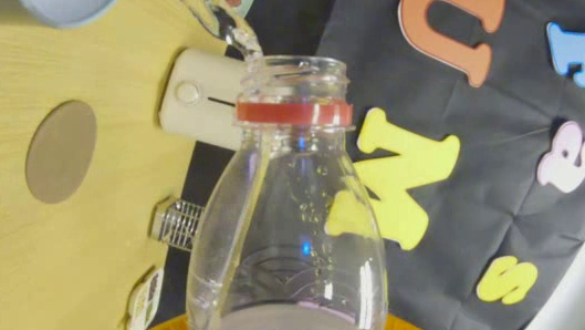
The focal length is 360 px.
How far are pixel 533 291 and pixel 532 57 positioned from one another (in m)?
0.967

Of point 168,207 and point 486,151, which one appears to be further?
point 486,151

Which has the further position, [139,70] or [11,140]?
[139,70]

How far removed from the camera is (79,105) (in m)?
0.256

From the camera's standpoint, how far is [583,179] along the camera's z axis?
97.0cm

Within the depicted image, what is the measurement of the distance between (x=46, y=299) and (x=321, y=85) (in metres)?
0.340

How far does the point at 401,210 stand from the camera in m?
0.902

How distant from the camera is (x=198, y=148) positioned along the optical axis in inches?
30.55

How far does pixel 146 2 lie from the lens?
0.970 ft

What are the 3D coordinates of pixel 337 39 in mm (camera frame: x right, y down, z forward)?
(102, -322, 762)

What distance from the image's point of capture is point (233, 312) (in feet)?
0.277

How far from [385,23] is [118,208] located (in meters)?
0.709

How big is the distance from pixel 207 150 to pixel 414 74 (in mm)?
520

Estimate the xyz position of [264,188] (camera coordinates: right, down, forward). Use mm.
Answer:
(-7, 7, 89)

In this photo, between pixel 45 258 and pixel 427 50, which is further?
pixel 427 50

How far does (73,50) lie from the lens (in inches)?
8.70

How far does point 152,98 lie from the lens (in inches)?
15.75
